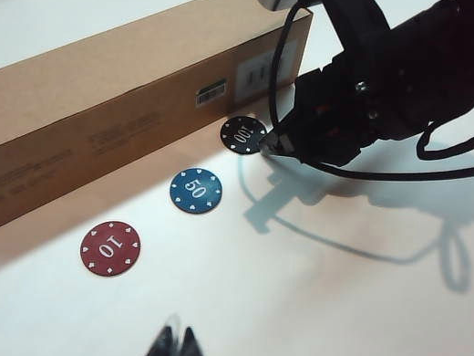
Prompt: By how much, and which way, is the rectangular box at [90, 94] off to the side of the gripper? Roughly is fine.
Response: left: 7 cm

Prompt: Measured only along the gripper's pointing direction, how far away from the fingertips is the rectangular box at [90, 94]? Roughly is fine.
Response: 19 cm

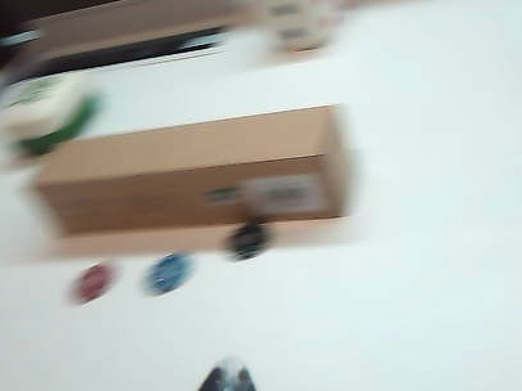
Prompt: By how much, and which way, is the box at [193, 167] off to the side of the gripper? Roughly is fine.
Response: left: 7 cm

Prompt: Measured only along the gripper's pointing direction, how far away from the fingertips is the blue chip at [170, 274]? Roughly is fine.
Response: 29 cm

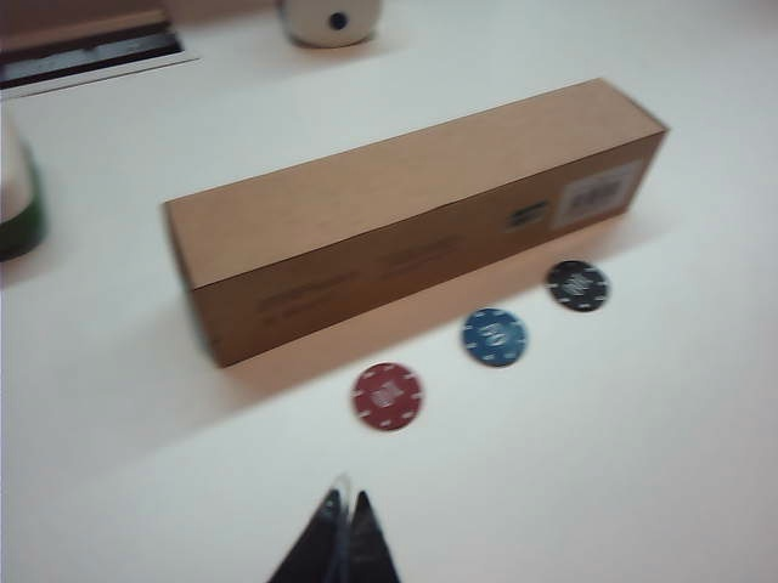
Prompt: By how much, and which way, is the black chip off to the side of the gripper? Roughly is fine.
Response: right: 12 cm

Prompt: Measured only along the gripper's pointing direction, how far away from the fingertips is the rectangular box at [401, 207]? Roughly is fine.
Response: 21 cm

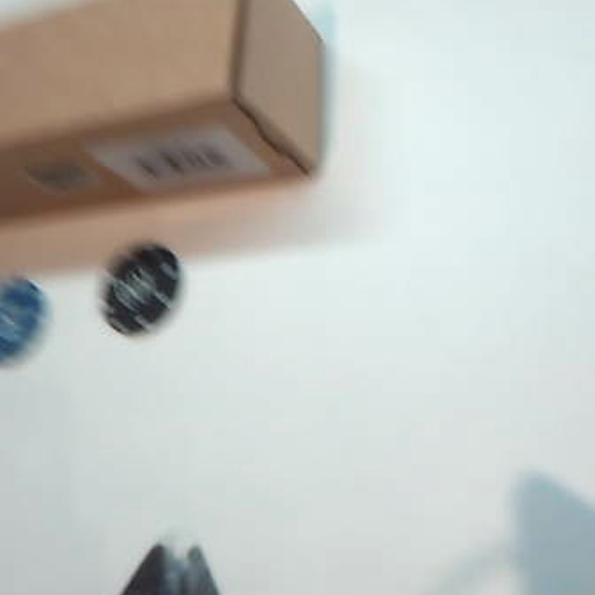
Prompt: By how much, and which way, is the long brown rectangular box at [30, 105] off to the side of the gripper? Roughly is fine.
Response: left: 8 cm

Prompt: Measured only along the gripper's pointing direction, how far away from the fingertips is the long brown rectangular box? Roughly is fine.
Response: 21 cm

